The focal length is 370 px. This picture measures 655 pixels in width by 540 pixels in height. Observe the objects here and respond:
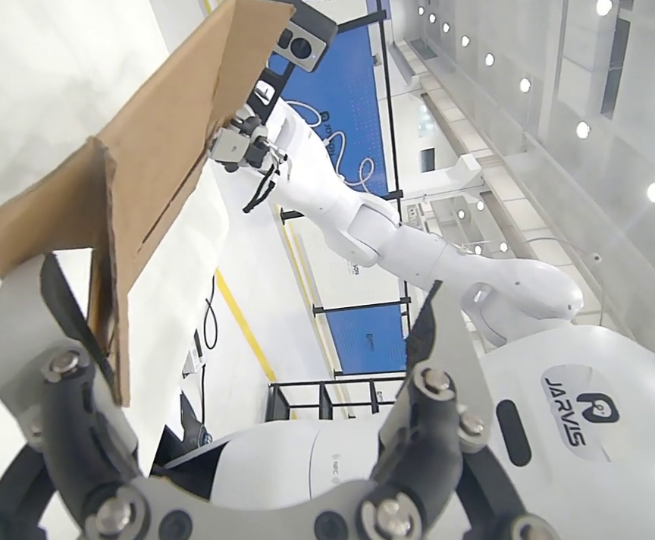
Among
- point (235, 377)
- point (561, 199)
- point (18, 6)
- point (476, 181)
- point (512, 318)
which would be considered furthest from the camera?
point (476, 181)

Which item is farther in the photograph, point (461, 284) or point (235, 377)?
point (235, 377)

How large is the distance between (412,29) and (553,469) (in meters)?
7.434

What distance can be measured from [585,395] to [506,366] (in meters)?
0.085

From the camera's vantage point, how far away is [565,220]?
189.09 inches

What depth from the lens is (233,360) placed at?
208.3cm

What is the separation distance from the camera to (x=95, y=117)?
36.7cm

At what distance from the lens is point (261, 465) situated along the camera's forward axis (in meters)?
0.546

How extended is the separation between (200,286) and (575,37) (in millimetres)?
5132

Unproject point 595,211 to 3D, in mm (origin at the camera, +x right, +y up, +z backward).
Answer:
(2873, 625, -4349)

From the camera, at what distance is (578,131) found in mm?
4400

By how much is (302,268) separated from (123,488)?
4022 mm

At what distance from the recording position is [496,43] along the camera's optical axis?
5.321 metres

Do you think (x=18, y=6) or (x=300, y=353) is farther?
(x=300, y=353)

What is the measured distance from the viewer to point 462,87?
6.038m

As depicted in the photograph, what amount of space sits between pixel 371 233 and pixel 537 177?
5320mm

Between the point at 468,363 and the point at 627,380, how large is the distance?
40.1 centimetres

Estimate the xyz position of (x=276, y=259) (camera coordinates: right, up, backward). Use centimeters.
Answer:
(-46.0, 9.9, -327.0)

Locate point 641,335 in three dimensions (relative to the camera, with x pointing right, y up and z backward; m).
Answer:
(3.041, -0.636, -3.913)

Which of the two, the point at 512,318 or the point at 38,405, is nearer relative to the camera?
the point at 38,405

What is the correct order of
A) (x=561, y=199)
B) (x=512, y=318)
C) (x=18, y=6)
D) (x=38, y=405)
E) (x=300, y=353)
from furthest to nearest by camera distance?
1. (x=561, y=199)
2. (x=300, y=353)
3. (x=512, y=318)
4. (x=18, y=6)
5. (x=38, y=405)

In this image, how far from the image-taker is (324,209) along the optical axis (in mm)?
528

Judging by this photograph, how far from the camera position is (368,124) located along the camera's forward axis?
306.7 cm
